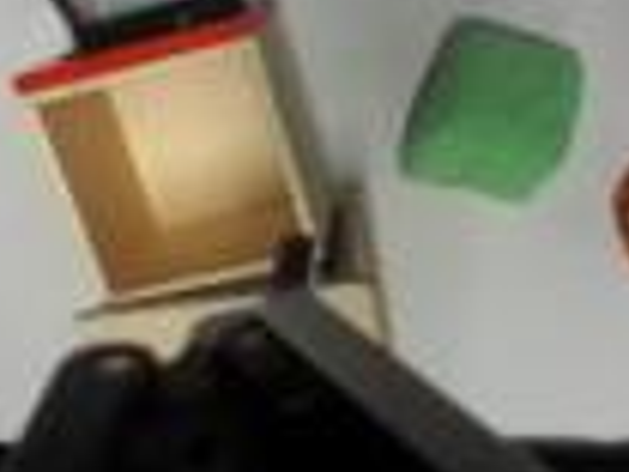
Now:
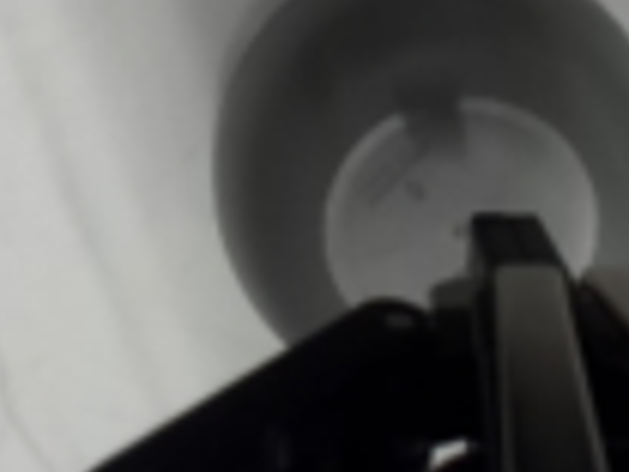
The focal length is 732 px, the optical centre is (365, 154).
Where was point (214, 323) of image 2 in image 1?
out of view
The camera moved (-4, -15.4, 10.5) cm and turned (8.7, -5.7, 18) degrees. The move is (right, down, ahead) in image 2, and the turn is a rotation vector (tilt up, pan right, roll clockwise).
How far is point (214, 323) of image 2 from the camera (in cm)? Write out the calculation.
Match in image 1: out of view, so can't triangulate
Depth ≈ 29.8 cm
